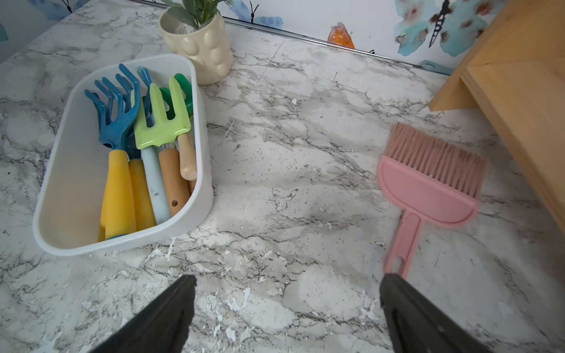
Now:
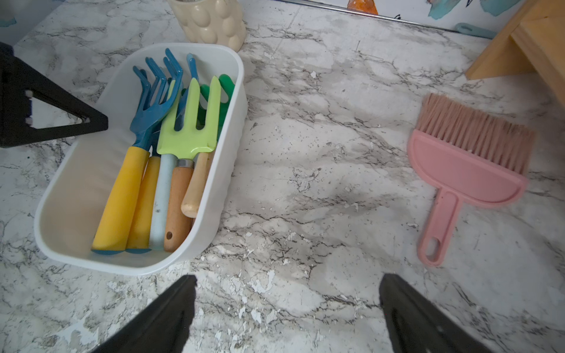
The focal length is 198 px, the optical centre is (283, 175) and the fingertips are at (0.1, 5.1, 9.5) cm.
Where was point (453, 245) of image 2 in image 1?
[415, 262]
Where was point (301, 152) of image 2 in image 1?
[280, 173]
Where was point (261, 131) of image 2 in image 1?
[244, 152]
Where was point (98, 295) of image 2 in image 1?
[71, 315]
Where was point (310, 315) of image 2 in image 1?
[282, 332]
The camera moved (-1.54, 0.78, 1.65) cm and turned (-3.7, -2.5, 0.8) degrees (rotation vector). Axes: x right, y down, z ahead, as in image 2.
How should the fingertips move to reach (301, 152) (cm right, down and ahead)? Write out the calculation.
Same point in image 1: (280, 173)
Lens distortion: small
Without the rotation = (280, 173) rotated by (3.7, 2.5, -0.8) degrees = (289, 160)
Shift in x = 289 − 301 = -12 px
Pixels from centre = 289 − 283 = 6 px
Depth = (focal length × move right − pixels from centre × move ahead) ÷ shift = (198 × (-1.54) − 6 × 1.65) ÷ (-12) = (-304.92 − 9.9) ÷ (-12) = -314.82 ÷ (-12) = 26.2 cm
Right of the camera ≈ 2.4 cm
Down from the camera ≈ -2.8 cm
From the fingertips = (right, down, depth) − fingertips = (2.4, -2.8, 26.2) − (0.1, 5.1, 9.5) = (2.3, -7.9, 16.7) cm
If I closed now, would that point be between the fingertips? no
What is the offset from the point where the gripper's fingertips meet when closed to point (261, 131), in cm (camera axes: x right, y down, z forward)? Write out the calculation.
Same point in image 1: (244, 152)
Lens distortion: small
Without the rotation = (244, 152) rotated by (3.7, 2.5, -0.8) degrees = (252, 140)
Shift in x = 252 − 261 = -9 px, too small to triangulate
Depth by eye ≈ 27.0 cm
Right of the camera ≈ -3.0 cm
Down from the camera ≈ -5.6 cm
From the fingertips = (right, down, depth) − fingertips = (-3.0, -5.6, 27.0) − (0.1, 5.1, 9.5) = (-3.1, -10.7, 17.5) cm
If I closed now, would that point be between the fingertips? no
